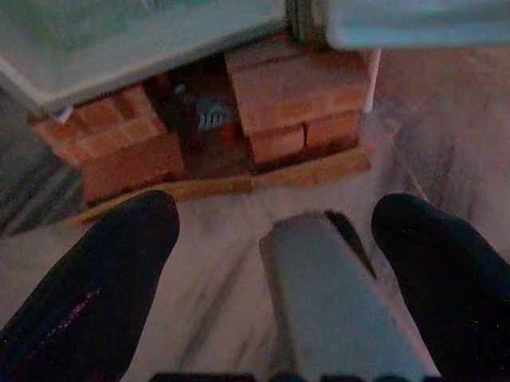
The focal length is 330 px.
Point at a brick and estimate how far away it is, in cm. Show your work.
Location: (151, 162)
Edges: (84, 181), (181, 154)
Size in the image = sqrt((181 - 84)^2 + (181 - 154)^2) = 101 px
True size: about 19.3 cm
Distance from the camera = focal length * true size / size in the image = 330 * 19.3 / 101 = 63.1 cm
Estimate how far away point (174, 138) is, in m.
0.630
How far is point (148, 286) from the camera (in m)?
0.084
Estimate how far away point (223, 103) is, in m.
0.721
